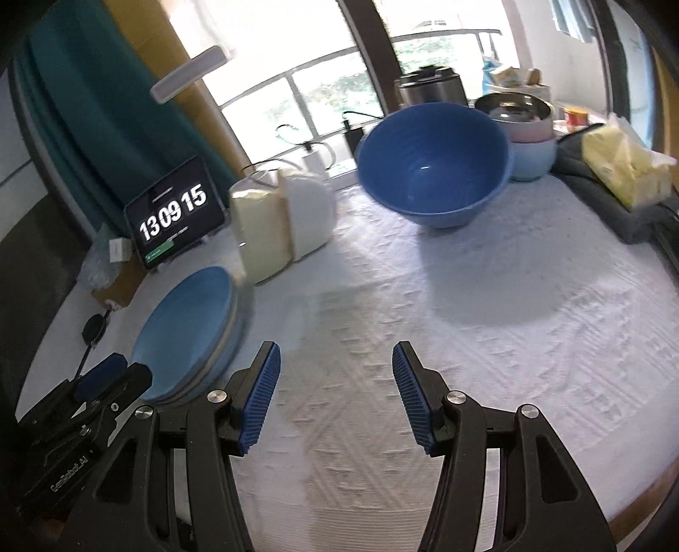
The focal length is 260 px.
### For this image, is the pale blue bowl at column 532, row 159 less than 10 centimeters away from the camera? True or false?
False

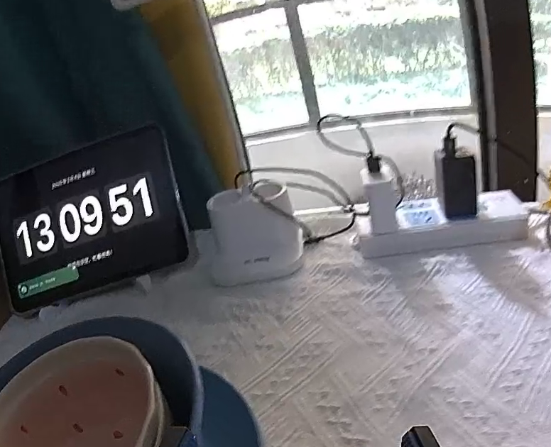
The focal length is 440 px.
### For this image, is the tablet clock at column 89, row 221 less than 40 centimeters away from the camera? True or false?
False

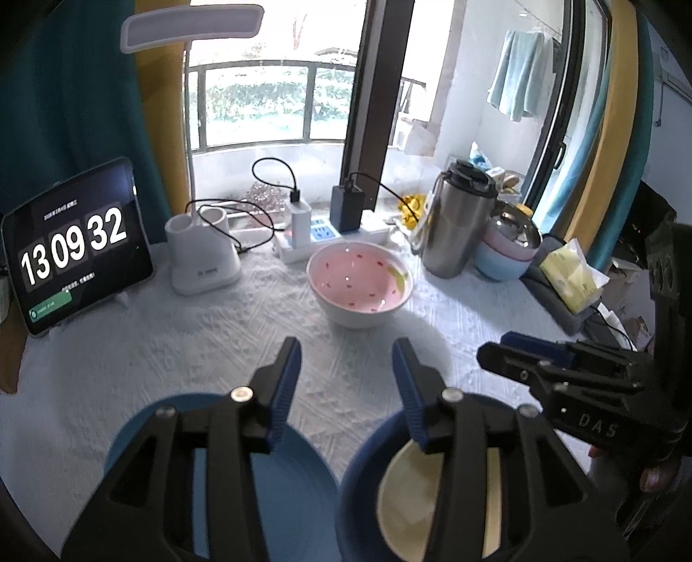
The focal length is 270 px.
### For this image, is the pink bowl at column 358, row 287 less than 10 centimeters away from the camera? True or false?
False

